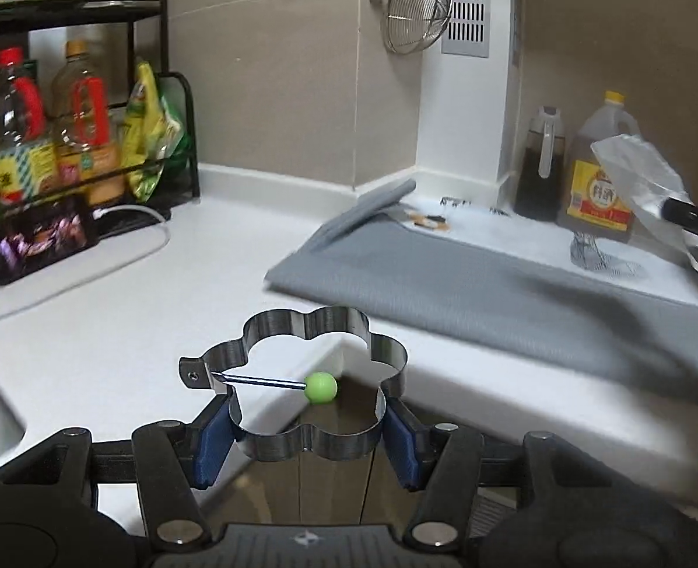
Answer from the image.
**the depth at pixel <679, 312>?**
Around 41.9 centimeters

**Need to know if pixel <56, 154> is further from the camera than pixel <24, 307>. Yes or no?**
Yes

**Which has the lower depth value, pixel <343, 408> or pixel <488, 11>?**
Pixel <343, 408>

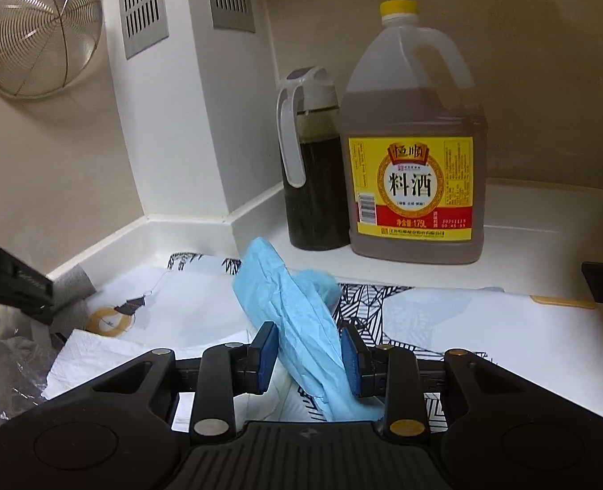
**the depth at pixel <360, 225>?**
Around 32.6 centimeters

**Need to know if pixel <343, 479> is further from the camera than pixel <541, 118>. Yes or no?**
No

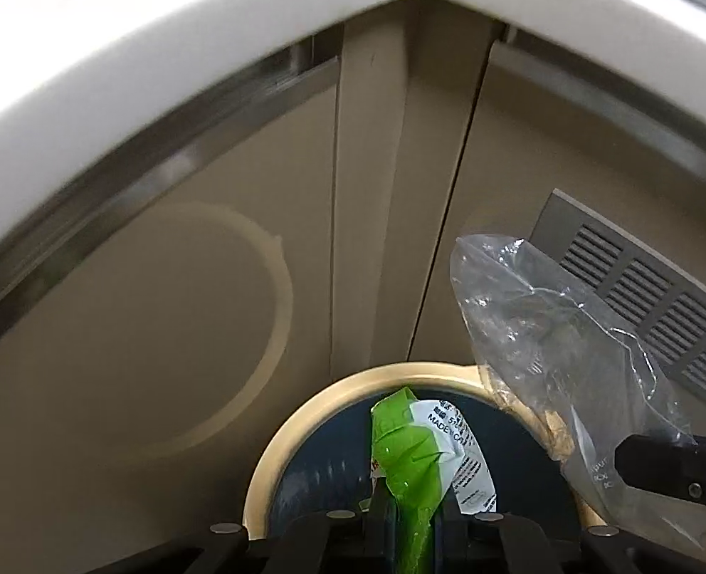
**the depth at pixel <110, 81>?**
Around 14.2 centimeters

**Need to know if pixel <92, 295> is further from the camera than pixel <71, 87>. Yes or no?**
Yes

